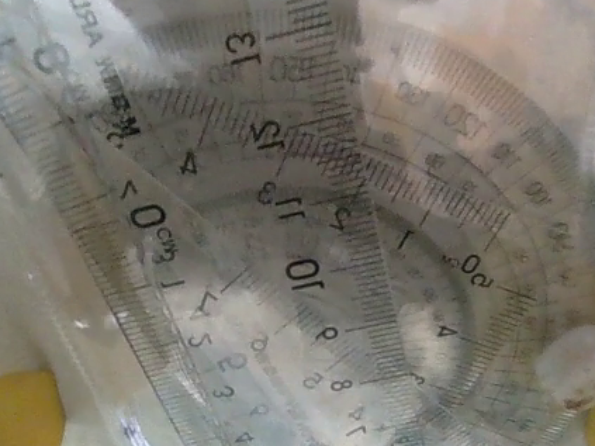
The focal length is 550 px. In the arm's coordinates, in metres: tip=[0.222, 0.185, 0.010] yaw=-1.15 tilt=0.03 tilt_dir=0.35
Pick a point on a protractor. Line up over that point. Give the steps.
Protractor: pixel (504, 220)
Spot straight below the gripper: (325, 401)
Gap right in the image ≈ 0.024 m
Gap up in the image ≈ 0.037 m
Image right, in the arm's axes = (cos(yaw), sin(yaw)) = (cos(-1.15), sin(-1.15)) = (0.408, -0.913)
Image up, in the arm's axes = (-sin(yaw), cos(yaw)) = (0.913, 0.408)
Move = gap right * image right + gap up * image up = 0.024 * (0.408, -0.913) + 0.037 * (0.913, 0.408) = (0.044, -0.007) m
New position = tip + move = (0.222, 0.185) + (0.044, -0.007) = (0.266, 0.178) m
Distance to move = sqrt(0.044^2 + (-0.007)^2) = 0.045 m
Lined up to begin with (within 0.02 m)? 0.045 >= 0.02, so no
